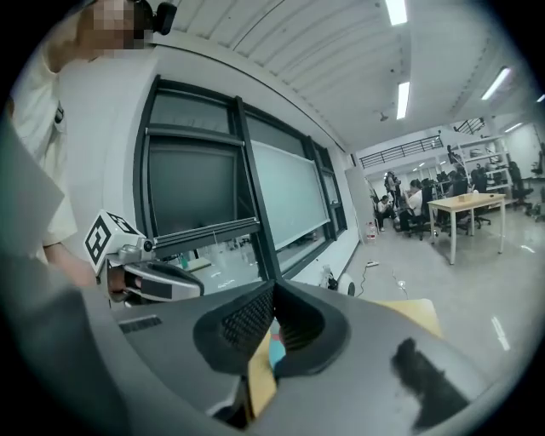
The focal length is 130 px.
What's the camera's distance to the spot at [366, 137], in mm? ~3081 mm
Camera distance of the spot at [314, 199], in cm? ~223.0 cm
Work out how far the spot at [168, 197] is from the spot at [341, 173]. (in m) ~3.491 m
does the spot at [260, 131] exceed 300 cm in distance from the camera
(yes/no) No
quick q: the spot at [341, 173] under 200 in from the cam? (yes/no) Yes
